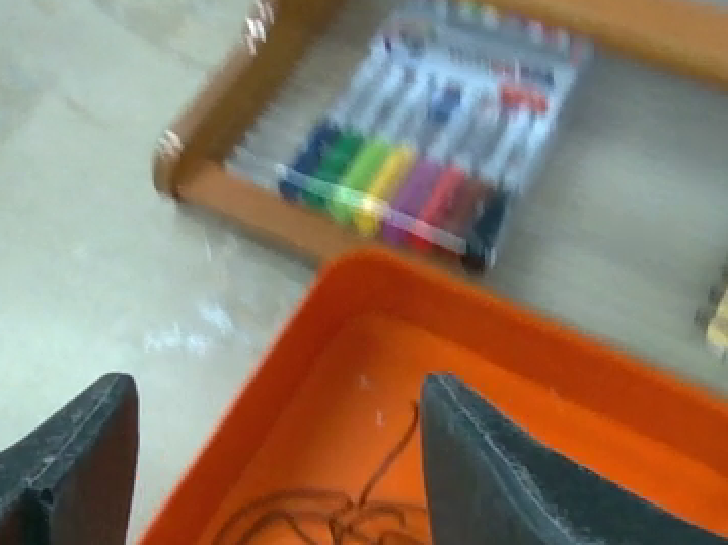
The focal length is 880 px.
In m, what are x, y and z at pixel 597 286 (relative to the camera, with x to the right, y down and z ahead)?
(0.100, 0.006, 0.391)

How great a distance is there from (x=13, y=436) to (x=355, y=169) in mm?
192

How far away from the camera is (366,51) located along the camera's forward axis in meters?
0.470

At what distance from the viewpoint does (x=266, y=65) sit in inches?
17.18

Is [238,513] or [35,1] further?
[35,1]

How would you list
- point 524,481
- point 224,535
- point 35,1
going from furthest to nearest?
point 35,1 > point 224,535 > point 524,481

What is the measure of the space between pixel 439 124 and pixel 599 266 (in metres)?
0.095

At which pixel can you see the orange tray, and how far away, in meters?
(627, 456), 0.357 meters

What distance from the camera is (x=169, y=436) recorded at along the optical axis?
0.372 m

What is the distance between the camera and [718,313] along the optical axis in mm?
355

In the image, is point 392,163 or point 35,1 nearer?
point 392,163

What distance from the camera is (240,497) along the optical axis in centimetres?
35.4

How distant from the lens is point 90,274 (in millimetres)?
415

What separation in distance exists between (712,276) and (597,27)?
0.167m

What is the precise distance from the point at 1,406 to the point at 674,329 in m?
0.295

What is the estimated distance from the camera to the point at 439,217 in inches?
14.79

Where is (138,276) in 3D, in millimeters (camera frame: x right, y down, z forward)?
(-108, 2, 413)

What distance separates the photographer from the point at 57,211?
434 millimetres
